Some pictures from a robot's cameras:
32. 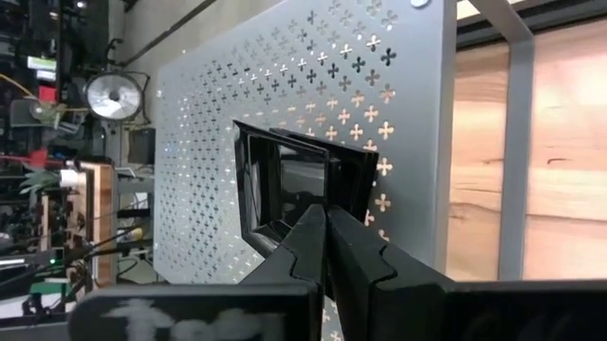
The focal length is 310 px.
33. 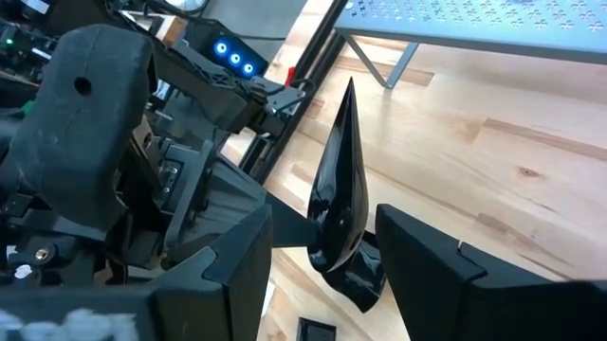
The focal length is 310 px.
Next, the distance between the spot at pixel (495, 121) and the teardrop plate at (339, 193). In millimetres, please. 313 millimetres.
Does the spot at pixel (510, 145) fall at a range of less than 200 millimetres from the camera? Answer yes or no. No.
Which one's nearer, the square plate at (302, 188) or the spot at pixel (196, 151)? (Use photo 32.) The square plate at (302, 188).
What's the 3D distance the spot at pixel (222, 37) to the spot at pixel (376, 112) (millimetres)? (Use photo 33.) 1763 millimetres.
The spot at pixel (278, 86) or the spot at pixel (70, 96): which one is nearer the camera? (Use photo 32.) The spot at pixel (278, 86).
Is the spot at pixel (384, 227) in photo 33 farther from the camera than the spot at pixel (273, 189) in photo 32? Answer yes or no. No.
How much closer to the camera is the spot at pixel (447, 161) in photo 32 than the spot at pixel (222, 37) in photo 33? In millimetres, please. 1833 millimetres.
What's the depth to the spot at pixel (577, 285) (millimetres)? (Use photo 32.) 35 millimetres.
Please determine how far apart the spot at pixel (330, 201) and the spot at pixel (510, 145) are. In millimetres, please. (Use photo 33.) 298 millimetres.
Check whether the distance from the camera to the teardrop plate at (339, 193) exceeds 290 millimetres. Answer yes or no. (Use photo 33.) No.
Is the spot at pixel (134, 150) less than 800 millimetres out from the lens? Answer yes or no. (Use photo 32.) No.
